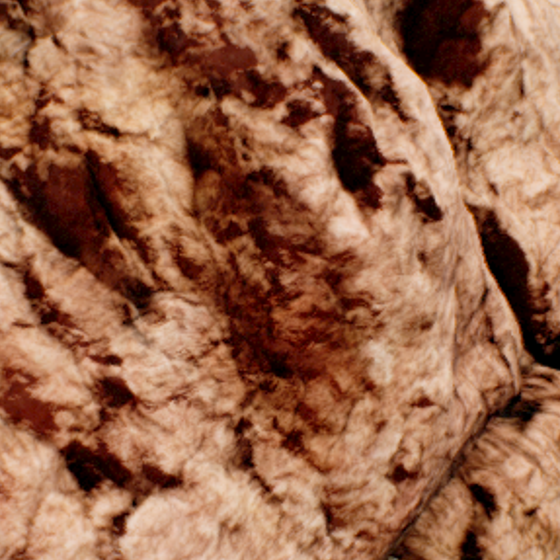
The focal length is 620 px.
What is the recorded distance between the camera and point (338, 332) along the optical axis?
4.89m

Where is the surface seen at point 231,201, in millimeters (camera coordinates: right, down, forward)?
(-396, -585, 4960)

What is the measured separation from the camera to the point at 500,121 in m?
7.16

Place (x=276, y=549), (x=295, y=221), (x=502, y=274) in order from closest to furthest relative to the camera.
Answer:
(x=295, y=221), (x=276, y=549), (x=502, y=274)

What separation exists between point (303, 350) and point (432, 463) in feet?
5.98

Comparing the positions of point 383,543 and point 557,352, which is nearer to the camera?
point 383,543

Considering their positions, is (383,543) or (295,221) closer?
(295,221)

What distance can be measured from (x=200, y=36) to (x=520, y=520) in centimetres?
543

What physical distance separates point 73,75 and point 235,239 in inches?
78.2

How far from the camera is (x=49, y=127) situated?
517cm

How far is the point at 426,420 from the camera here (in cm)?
545

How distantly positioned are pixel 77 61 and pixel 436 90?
368cm

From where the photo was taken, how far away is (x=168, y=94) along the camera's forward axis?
5.27m

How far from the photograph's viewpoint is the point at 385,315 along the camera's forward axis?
4.96m

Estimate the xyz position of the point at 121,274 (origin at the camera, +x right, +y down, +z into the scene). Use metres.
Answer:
(-1.30, -0.02, 5.03)

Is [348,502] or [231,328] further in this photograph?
[348,502]

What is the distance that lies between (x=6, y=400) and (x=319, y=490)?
2716 mm

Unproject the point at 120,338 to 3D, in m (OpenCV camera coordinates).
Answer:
(-1.29, 0.49, 4.91)

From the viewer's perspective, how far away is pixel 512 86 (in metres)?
7.11

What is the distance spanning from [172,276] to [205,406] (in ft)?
3.53

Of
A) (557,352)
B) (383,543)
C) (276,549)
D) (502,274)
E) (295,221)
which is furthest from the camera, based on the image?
(557,352)

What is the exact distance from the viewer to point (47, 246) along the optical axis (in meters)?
5.15

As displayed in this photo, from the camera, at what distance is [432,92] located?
6.90 metres
